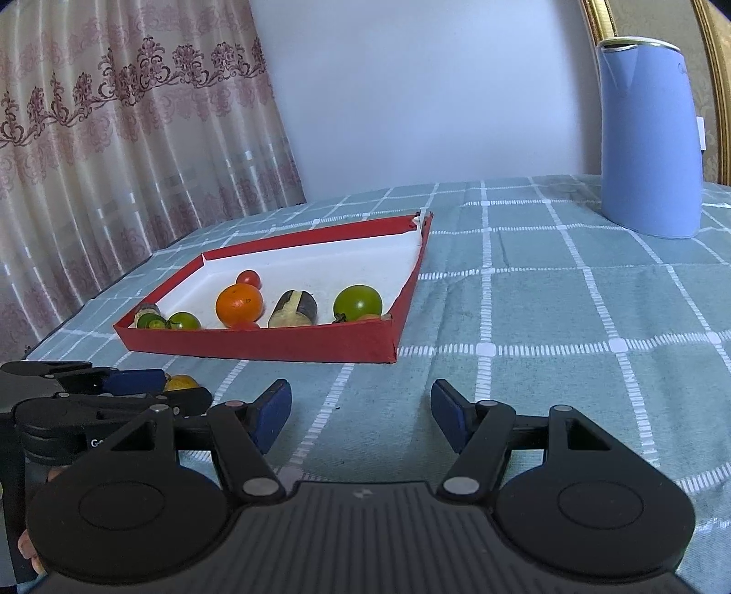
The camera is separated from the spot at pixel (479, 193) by 0.510 m.
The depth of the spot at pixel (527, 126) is 0.826 m.
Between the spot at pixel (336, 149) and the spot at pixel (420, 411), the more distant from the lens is the spot at pixel (336, 149).
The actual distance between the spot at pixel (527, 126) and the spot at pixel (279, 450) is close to 1.040 m.
